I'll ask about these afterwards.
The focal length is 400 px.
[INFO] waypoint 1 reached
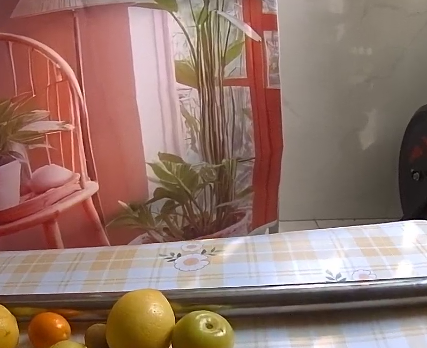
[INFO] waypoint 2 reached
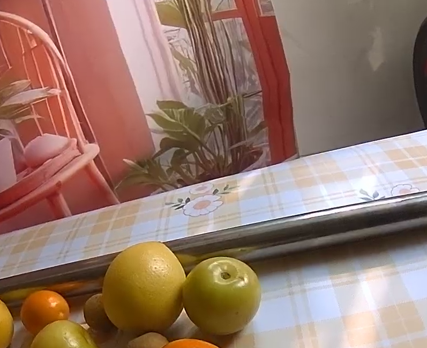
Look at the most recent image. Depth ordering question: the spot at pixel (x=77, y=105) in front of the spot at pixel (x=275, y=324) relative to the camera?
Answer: no
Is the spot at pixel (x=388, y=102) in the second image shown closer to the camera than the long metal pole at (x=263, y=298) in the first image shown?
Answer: no
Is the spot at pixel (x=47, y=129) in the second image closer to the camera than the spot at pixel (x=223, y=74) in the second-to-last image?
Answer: yes
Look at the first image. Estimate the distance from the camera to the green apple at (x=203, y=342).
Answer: 26.8 cm
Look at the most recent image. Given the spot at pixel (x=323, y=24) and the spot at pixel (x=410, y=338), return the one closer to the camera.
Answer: the spot at pixel (x=410, y=338)
